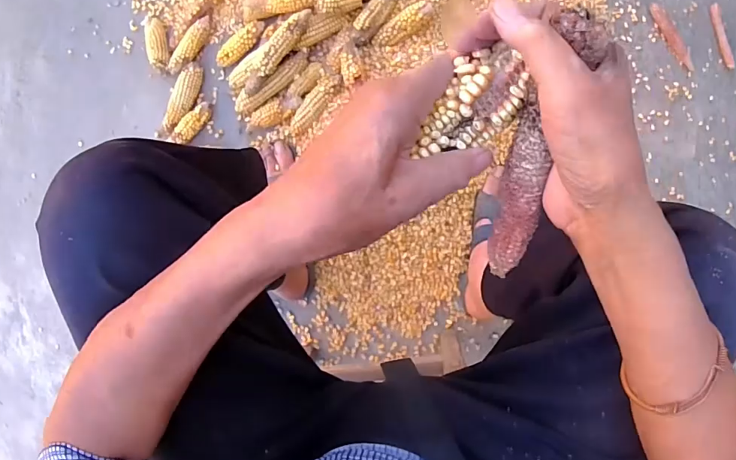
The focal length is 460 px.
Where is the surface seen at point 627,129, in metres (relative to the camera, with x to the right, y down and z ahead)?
(0.114, -0.048, 0.181)

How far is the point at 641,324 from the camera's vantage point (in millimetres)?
217

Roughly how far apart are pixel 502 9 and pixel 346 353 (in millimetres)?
661

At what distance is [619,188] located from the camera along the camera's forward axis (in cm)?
18.1

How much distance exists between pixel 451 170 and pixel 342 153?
5.6 centimetres

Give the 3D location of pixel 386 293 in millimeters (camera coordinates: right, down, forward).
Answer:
(30, 102, 748)

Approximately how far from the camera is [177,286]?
222 mm

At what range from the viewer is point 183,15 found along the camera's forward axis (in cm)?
69.8

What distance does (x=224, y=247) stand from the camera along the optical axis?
218 mm

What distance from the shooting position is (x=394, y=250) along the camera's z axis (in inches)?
28.85

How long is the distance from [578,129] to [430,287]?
58.2cm

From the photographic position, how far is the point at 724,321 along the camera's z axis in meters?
0.238

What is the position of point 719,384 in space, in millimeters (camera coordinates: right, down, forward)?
(207, 92, 206)

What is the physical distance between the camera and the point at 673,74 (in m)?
0.652

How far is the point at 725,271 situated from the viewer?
0.781ft
